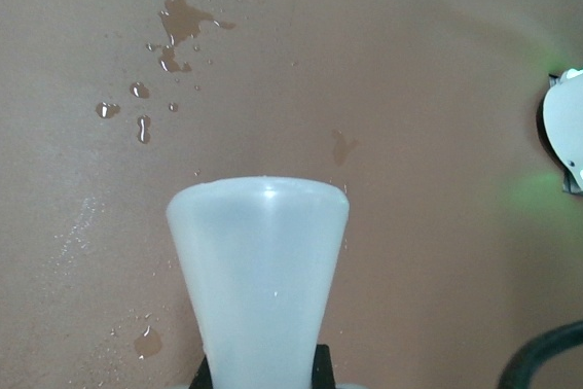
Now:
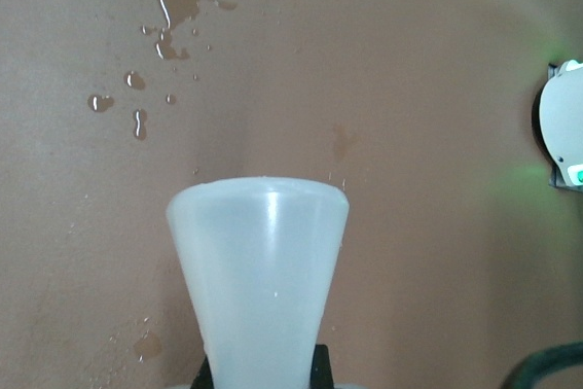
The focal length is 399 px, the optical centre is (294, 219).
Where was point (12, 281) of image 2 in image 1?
[17, 274]
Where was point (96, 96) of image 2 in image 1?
[103, 104]
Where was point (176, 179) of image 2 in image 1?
[178, 180]
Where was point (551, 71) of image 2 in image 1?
[552, 81]
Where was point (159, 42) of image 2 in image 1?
[163, 57]
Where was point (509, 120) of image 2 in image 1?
[513, 128]
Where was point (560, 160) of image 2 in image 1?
[571, 164]
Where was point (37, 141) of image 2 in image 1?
[47, 144]
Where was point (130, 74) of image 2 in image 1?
[135, 85]
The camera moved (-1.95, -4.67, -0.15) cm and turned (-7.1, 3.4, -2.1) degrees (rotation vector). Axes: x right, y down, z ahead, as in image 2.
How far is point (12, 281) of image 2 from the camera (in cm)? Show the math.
Same point in image 1: (17, 274)
Lens distortion: small
With the camera's turn undone = (17, 274) rotated by (7.1, -3.4, 2.1) degrees = (-18, 215)
Disparity in y = 215 - 281 = -66 px
Pixels from centre = 215 - 219 = -4 px
Depth = (focal length * move down - pixels from centre * move ahead) / disparity = (399 * (-4.67) - (-4) * (-0.15)) / (-66) = (-1863.33 - 0.6) / (-66) = -1863.93 / (-66) = 28.2 cm
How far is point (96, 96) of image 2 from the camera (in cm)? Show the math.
Same point in image 1: (103, 104)
Lens distortion: small
With the camera's turn undone = (103, 104) rotated by (7.1, -3.4, 2.1) degrees = (69, 35)
Disparity in y = 35 - 96 = -61 px
Pixels from centre = 35 - 219 = -184 px
Depth = (focal length * move down - pixels from centre * move ahead) / disparity = (399 * (-4.67) - (-184) * (-0.15)) / (-61) = (-1863.33 - 27.6) / (-61) = -1890.93 / (-61) = 31.0 cm
